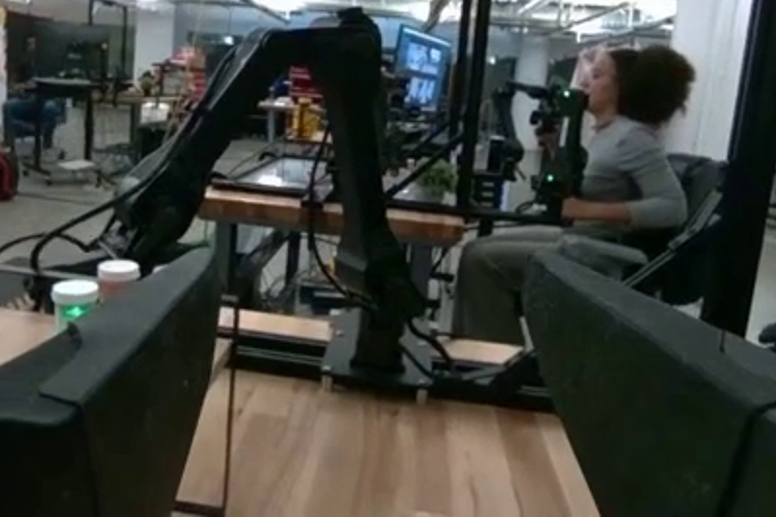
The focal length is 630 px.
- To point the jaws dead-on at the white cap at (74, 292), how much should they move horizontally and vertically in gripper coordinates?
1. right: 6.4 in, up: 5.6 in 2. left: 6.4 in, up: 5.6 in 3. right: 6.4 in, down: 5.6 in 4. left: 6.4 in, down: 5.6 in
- 4
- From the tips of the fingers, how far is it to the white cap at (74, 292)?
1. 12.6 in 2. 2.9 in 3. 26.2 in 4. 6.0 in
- 1
